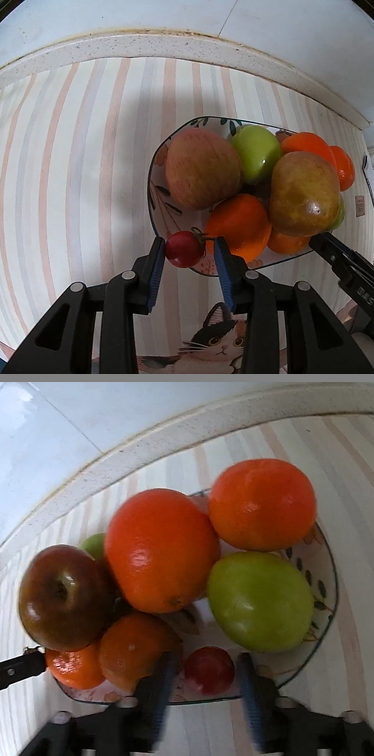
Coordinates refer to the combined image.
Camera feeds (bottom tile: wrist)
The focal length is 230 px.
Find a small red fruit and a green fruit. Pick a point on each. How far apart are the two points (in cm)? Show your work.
Small red fruit: pixel (209, 669), depth: about 10.8 cm
Green fruit: pixel (259, 601), depth: about 10.5 cm
Gap in the image plane: about 4.0 cm
Depth gap = 10.8 - 10.5 = 0.3 cm
Straight-line distance = sqrt(gap in the image plane^2 + depth gap^2) = sqrt(4.0^2 + 0.3^2) = 4.0 cm
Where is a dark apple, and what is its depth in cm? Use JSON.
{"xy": [64, 597], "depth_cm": 10.3}
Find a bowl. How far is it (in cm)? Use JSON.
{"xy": [327, 623], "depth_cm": 11.7}
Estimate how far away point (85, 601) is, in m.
0.109
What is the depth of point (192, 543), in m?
0.120
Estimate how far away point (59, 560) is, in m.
0.103
